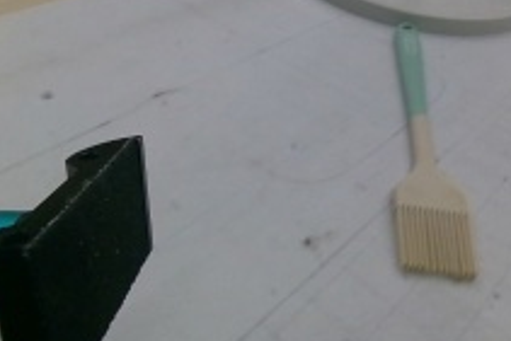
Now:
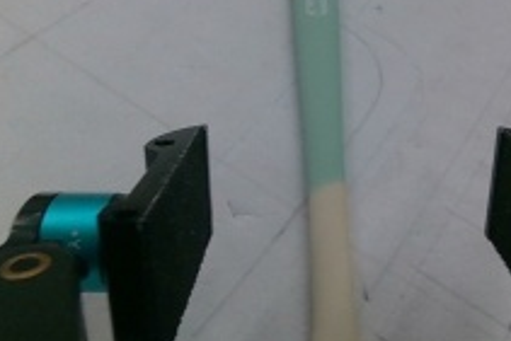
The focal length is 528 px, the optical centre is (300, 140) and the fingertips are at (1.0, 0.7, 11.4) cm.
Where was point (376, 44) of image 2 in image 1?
[442, 75]
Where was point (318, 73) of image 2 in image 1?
[413, 80]
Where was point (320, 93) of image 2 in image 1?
[415, 88]
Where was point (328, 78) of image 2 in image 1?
[418, 82]
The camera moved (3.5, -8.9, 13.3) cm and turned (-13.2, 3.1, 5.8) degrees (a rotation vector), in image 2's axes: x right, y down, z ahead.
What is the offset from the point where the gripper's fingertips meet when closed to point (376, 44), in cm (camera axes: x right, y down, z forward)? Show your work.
Same point in image 1: (442, 75)
Lens distortion: small
Corrected for the turn = (442, 75) rotated by (13.2, -3.1, -5.8) degrees = (405, -66)
Parallax in y = -66 - 44 = -110 px
Pixels from centre = -66 - 140 = -206 px
Depth = (focal length × move down - pixels from centre × move ahead) / parallax = (528 × (-8.9) - (-206) × 13.3) / (-110) = (-4699.2 - (-2739.8)) / (-110) = -1959.4 / (-110) = 17.8 cm
Right of the camera = (x - centre x) × depth / focal length = (376 - 300) × 17.8 / 528 = 2.6 cm
Down from the camera = (y - centre y) × depth / focal length = (44 - 140) × 17.8 / 528 = -3.2 cm
From the fingertips = (right, down, depth) - fingertips = (2.6, -3.2, 17.8) - (1.0, 0.7, 11.4) = (1.6, -3.9, 6.4) cm
Between the fingers? no
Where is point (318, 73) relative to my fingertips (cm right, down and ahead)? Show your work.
Same point in image 1: (413, 80)
Lens distortion: small
Corrected for the turn = (413, 80) rotated by (13.2, -3.1, -5.8) degrees = (376, -58)
Parallax in y = -58 - 73 = -131 px
Pixels from centre = -58 - 140 = -198 px
Depth = (focal length × move down - pixels from centre × move ahead) / parallax = (528 × (-8.9) - (-198) × 13.3) / (-131) = (-4699.2 - (-2633.4)) / (-131) = -2065.8 / (-131) = 15.8 cm
Right of the camera = (x - centre x) × depth / focal length = (318 - 300) × 15.8 / 528 = 0.5 cm
Down from the camera = (y - centre y) × depth / focal length = (73 - 140) × 15.8 / 528 = -2.0 cm
From the fingertips = (right, down, depth) - fingertips = (0.5, -2.0, 15.8) - (1.0, 0.7, 11.4) = (-0.5, -2.7, 4.4) cm
Between the fingers? no
